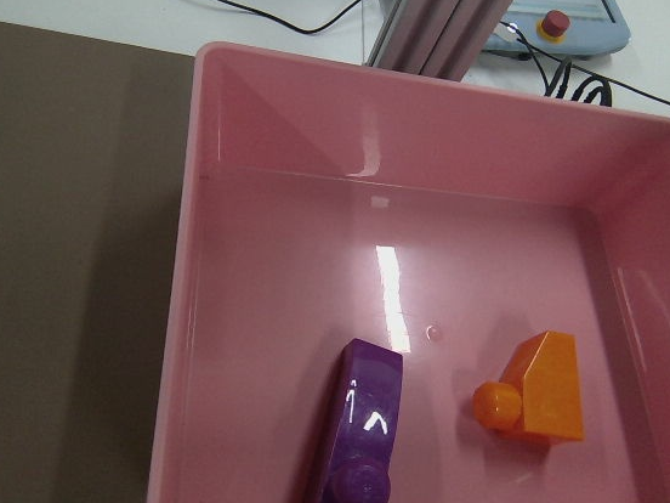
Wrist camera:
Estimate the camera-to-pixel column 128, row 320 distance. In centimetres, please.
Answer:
32.1cm
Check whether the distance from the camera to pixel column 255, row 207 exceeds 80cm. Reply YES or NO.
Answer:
NO
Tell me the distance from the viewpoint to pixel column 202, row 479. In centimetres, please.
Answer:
29.5cm
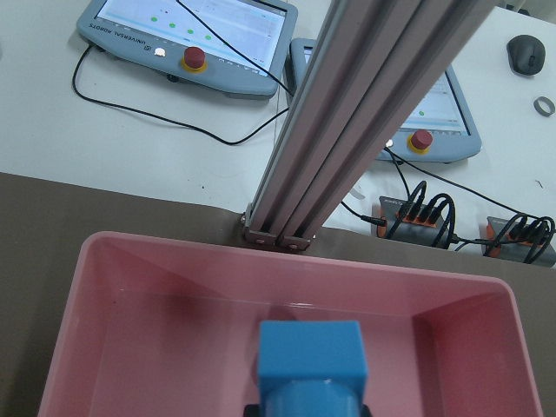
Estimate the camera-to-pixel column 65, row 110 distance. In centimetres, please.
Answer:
53.9cm
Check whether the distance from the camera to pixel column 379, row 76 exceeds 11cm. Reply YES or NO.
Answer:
YES
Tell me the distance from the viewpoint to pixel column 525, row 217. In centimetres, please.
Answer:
56.1cm
